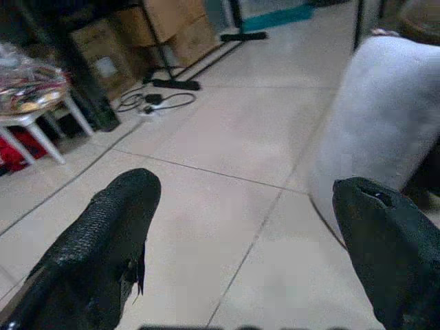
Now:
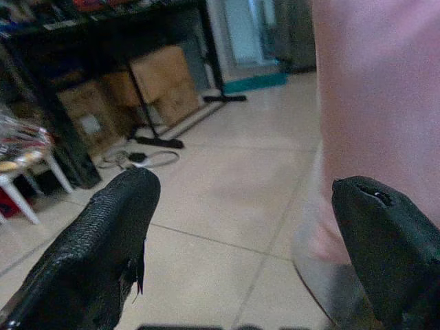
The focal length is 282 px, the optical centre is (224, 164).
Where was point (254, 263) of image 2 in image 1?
[270, 197]
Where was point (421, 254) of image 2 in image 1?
on the gripper
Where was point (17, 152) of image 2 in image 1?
[36, 93]
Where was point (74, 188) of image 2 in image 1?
[95, 131]
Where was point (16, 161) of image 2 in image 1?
[36, 101]
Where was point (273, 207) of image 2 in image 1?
[290, 144]
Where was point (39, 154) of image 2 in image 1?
[57, 95]
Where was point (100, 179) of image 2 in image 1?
[119, 123]
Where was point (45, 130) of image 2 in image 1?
[61, 71]
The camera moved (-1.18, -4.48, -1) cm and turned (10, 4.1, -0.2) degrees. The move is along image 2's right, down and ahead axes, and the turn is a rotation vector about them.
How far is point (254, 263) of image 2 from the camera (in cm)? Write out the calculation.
In image 1: (270, 197)
Lens distortion: small
Corrected for the turn = (270, 197) rotated by (-10, -4.1, 0.2) degrees = (251, 248)
Shift in y = 248 - 263 = -15 px
Pixels from centre = 248 - 164 = 84 px
Depth = (focal length · move down - pixels from centre · move ahead) / shift = (282 · (-4.48) - 84 · (-1)) / (-15) = (-1263.36 - (-84)) / (-15) = -1179.36 / (-15) = 78.6 cm
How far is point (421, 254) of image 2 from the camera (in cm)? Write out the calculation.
In image 1: it moves with the camera, so can't triangulate
Estimated depth ≈ 6.1 cm
